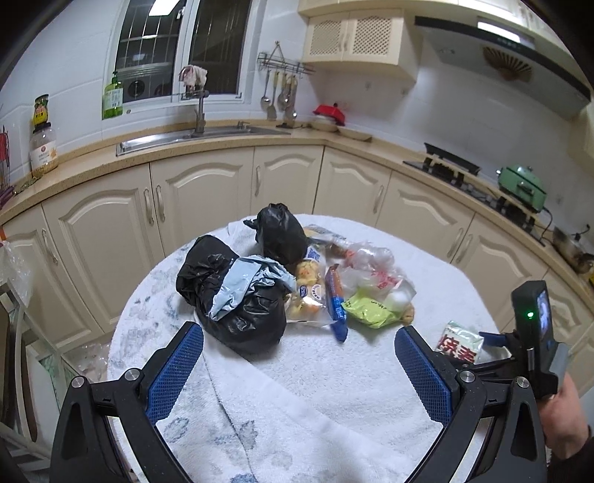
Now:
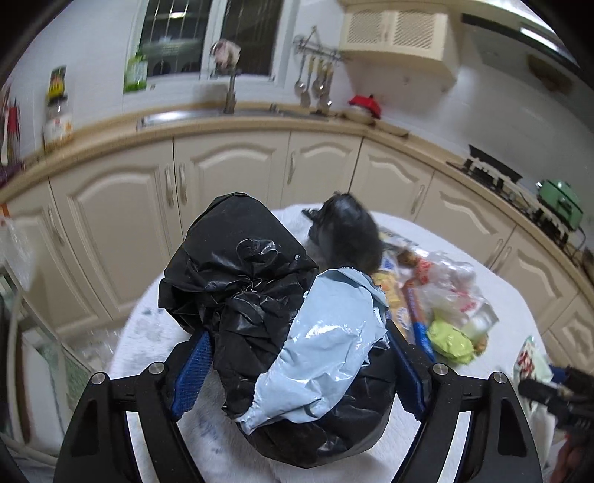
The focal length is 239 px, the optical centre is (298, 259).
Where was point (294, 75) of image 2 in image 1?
[260, 90]
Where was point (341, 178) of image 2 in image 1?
[306, 185]
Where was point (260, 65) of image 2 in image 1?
[227, 82]
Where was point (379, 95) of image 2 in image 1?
[343, 102]
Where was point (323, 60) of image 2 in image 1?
[286, 73]
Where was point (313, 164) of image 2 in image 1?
[279, 173]
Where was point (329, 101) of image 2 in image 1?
[294, 112]
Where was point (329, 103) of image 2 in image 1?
[294, 115]
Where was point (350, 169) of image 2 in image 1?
[313, 174]
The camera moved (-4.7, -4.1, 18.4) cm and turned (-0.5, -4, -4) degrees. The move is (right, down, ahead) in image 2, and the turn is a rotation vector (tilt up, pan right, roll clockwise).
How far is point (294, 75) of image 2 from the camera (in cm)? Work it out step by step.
In image 1: (260, 90)
Lens distortion: too large to triangulate
Depth ≈ 118.9 cm
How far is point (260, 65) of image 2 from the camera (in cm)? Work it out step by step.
In image 1: (227, 82)
Lens distortion: too large to triangulate
Depth ≈ 109.0 cm
